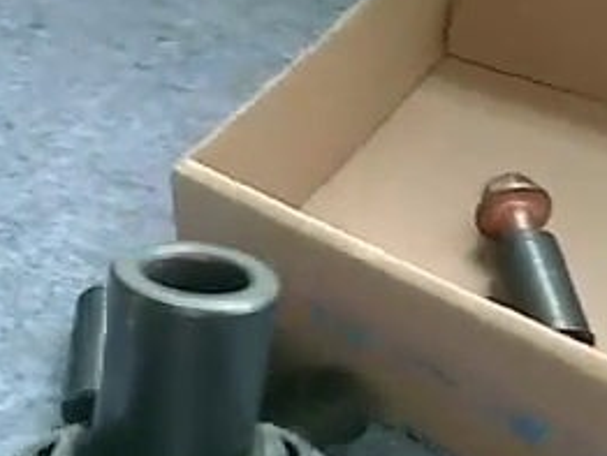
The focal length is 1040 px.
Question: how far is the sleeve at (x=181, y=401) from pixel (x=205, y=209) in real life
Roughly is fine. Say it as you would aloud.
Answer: Fourteen centimetres

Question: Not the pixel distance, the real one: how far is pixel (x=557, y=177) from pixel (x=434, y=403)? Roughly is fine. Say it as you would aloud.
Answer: Eleven centimetres

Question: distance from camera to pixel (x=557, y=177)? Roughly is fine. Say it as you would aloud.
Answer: Thirty-two centimetres

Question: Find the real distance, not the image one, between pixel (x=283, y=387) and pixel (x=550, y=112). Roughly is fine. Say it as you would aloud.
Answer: Fourteen centimetres

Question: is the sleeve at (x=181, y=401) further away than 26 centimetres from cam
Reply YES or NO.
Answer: NO

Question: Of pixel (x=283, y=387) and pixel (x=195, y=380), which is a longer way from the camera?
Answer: Pixel (x=283, y=387)

